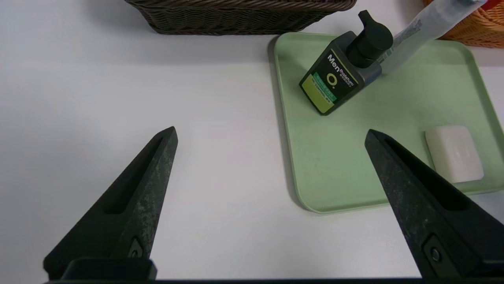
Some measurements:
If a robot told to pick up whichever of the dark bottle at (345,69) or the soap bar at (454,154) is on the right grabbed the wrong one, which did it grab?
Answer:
the dark bottle
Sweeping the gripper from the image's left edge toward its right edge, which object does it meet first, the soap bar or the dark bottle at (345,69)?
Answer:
the dark bottle
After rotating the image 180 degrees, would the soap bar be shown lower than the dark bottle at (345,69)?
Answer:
no
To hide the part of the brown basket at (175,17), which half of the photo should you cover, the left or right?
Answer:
left
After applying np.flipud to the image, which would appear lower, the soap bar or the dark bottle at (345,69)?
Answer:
the dark bottle
